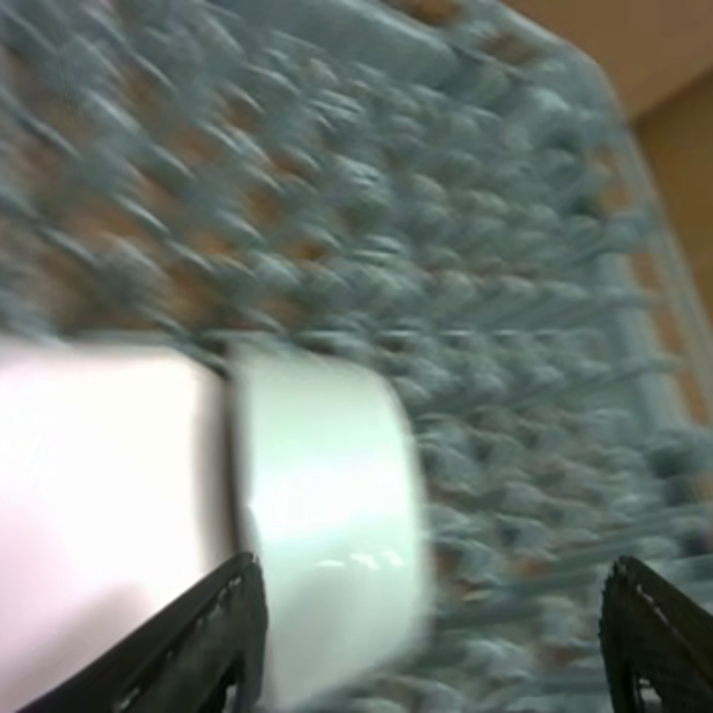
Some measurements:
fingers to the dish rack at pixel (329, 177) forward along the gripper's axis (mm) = 319
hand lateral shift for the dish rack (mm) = left by 63
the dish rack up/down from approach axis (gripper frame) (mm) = up by 8
